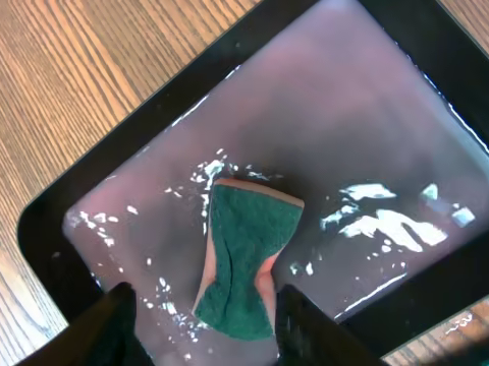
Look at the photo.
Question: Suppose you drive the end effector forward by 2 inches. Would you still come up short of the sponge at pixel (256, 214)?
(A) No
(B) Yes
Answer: B

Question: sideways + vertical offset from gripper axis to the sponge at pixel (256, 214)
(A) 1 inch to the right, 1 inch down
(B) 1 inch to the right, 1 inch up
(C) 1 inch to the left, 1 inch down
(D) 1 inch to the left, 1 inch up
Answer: A

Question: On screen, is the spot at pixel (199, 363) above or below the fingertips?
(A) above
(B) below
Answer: B

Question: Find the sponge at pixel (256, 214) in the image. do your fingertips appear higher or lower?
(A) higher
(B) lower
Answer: B

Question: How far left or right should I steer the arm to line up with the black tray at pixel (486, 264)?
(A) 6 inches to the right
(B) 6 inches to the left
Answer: A

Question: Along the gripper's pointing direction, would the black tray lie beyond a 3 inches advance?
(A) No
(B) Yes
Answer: A

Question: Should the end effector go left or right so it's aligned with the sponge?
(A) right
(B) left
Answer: A

